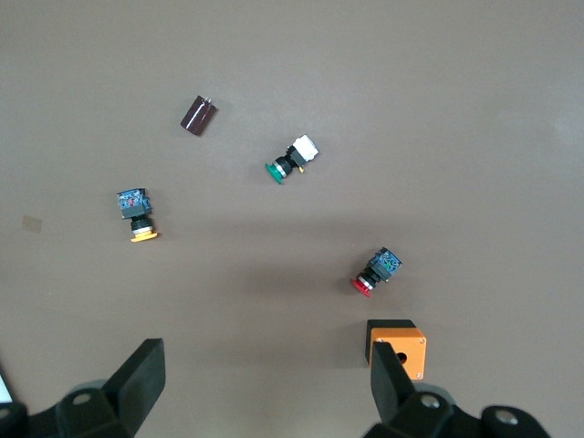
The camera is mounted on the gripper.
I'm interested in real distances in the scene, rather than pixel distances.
- the point at x=81, y=86 to the point at x=235, y=164 straight line: 25.5 centimeters.
- Euclidean distance the point at x=163, y=125 to the point at x=103, y=217: 17.5 centimeters.
- the point at x=163, y=125 depth value: 53.2 centimeters.
- 3D dist the point at x=23, y=158 to the point at x=146, y=26: 27.6 centimeters.
- the point at x=81, y=86 camera range: 52.1 centimeters.
